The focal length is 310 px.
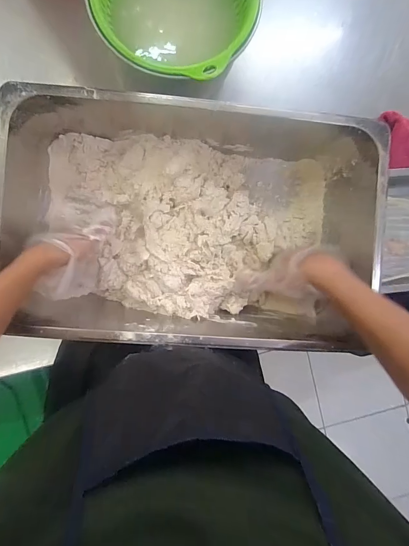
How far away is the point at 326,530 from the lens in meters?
0.208

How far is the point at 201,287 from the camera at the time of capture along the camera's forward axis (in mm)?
509

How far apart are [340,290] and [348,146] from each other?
0.847 feet

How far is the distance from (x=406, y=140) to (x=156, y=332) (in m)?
0.557

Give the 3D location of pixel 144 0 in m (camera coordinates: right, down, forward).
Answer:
(-0.088, -0.401, 0.413)

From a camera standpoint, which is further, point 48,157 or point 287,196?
point 287,196

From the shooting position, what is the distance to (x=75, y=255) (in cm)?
41.4

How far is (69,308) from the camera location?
0.524 m

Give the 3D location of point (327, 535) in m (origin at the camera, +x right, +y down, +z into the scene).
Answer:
(0.071, 0.150, 0.205)

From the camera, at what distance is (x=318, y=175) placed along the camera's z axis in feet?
1.829

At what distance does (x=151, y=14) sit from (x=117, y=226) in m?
0.327

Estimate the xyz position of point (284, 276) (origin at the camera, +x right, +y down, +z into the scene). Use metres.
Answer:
(0.116, 0.001, 0.472)

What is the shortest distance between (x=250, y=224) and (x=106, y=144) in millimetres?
278

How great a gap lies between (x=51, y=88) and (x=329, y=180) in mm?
460

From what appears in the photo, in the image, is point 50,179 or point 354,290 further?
point 50,179

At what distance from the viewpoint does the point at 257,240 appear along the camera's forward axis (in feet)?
1.736

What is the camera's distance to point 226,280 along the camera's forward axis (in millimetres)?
514

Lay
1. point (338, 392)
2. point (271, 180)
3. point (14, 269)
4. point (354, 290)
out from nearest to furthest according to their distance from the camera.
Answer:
point (14, 269) → point (354, 290) → point (271, 180) → point (338, 392)

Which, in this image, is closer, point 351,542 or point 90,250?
point 351,542

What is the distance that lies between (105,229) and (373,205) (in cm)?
39.4

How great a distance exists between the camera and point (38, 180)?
469mm

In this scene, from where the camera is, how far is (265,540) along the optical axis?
204mm

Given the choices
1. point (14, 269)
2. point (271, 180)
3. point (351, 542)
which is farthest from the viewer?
point (271, 180)
